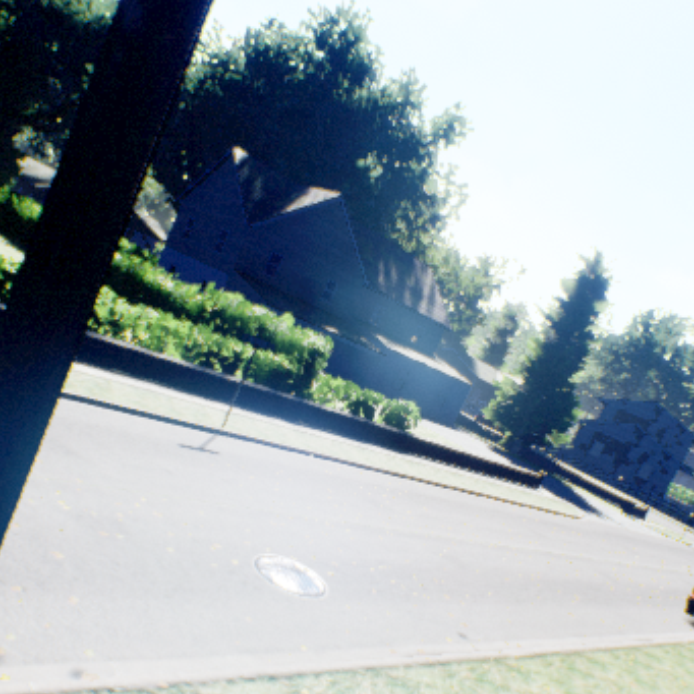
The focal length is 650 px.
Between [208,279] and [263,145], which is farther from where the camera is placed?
[263,145]

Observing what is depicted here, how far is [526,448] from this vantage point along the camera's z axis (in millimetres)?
49289

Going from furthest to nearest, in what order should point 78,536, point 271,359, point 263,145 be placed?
1. point 263,145
2. point 271,359
3. point 78,536

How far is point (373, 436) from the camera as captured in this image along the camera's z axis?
24162 mm

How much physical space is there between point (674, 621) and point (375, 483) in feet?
29.8

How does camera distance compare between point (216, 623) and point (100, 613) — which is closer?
point (100, 613)

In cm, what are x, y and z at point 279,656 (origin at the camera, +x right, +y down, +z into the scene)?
(-75, 351, 702)

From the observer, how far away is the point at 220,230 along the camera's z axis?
43.8 metres

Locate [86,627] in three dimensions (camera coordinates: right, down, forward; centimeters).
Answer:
(-252, 274, 612)

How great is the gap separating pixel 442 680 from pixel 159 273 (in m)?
26.6

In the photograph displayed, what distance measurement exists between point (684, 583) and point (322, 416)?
1556 centimetres

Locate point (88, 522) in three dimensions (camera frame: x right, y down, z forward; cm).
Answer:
(-333, 230, 834)

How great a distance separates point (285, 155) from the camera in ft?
196

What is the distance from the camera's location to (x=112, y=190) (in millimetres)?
1895

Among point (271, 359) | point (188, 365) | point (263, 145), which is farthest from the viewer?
point (263, 145)

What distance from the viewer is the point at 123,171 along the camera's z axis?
6.24 feet

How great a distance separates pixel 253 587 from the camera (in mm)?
8436

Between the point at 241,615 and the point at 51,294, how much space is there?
6.64 m

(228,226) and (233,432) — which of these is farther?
(228,226)

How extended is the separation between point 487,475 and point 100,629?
24.9 metres

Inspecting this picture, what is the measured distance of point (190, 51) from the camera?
196 cm

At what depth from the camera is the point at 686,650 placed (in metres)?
14.1

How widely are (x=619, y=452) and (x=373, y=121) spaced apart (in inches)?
1566
